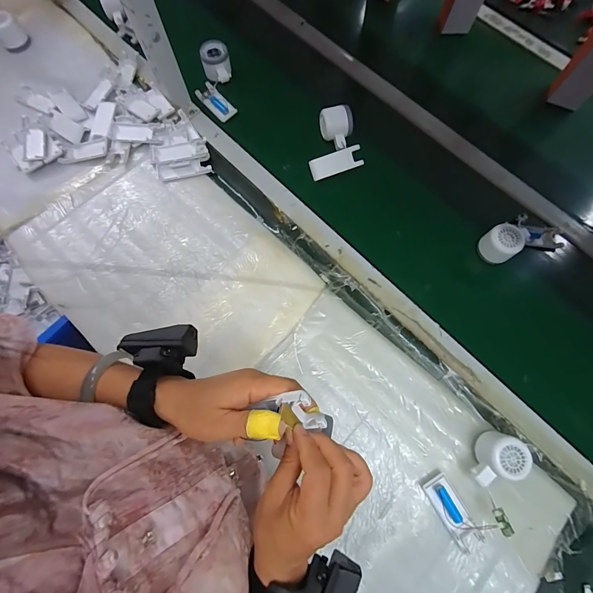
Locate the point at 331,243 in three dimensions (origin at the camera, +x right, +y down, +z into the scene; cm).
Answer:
(6.5, -9.9, 61.0)

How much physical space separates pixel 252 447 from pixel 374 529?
8.57 inches

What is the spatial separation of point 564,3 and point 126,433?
1233mm

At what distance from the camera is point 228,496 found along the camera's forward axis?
29.4 cm

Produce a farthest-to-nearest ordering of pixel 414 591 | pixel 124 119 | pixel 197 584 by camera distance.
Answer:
pixel 124 119 → pixel 414 591 → pixel 197 584

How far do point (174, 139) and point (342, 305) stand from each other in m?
0.468

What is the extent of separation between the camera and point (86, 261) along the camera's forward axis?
589 millimetres

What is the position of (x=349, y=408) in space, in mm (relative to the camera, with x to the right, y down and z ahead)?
(85, 181, 527)

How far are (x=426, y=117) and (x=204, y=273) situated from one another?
56.0cm

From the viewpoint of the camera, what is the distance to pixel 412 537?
18.49 inches

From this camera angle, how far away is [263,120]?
3.284ft

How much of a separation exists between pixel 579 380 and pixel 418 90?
897mm

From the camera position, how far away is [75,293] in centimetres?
57.4

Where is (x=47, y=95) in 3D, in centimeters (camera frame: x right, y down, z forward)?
(-52.2, -42.1, 68.2)

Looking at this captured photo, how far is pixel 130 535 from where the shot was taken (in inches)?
8.59

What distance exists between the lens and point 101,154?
64.5 cm

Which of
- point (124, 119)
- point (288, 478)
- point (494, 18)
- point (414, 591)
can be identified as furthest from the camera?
point (494, 18)

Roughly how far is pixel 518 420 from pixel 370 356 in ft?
0.821

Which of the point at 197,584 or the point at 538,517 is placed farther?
the point at 538,517

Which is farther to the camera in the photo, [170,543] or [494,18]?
[494,18]

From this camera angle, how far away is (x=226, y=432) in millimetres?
272

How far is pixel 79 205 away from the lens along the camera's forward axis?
0.624m

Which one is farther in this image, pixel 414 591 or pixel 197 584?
pixel 414 591
